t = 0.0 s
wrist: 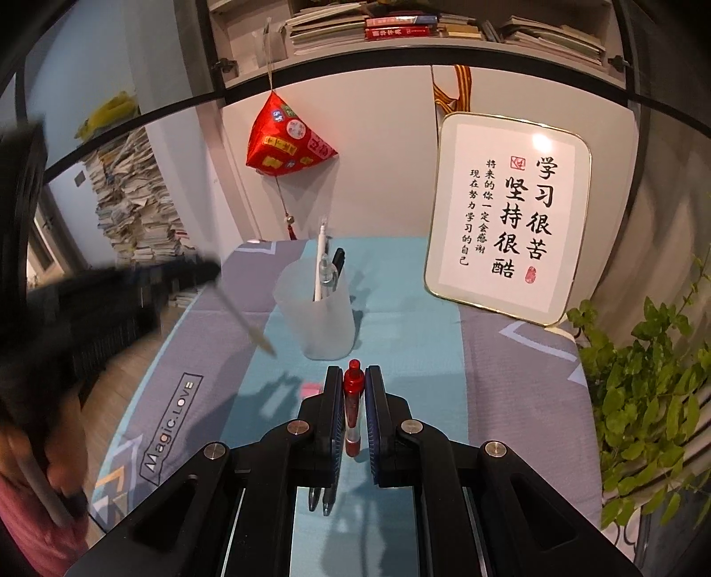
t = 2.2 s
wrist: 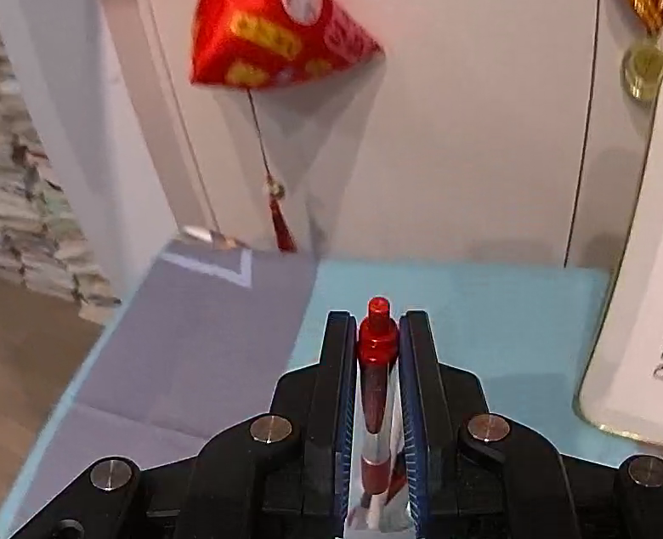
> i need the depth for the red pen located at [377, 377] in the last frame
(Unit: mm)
118 millimetres
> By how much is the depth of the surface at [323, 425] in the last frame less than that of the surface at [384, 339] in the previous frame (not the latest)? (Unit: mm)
229 millimetres
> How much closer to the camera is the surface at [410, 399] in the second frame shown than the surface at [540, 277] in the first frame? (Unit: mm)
175 millimetres
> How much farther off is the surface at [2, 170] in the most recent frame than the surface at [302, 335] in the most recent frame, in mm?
568 millimetres
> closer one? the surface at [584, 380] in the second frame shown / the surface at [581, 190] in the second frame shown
the surface at [584, 380] in the second frame shown
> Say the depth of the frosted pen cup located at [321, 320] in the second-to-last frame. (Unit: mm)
257 millimetres
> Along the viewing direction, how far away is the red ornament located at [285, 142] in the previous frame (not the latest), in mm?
460 millimetres
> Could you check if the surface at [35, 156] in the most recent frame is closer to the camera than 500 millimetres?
no
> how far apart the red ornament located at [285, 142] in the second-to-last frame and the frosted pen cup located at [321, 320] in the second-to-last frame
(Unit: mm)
402 millimetres
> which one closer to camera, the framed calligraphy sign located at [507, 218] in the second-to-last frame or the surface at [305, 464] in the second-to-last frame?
the surface at [305, 464] in the second-to-last frame
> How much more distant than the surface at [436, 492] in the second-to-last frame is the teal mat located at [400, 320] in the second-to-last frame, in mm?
279 millimetres
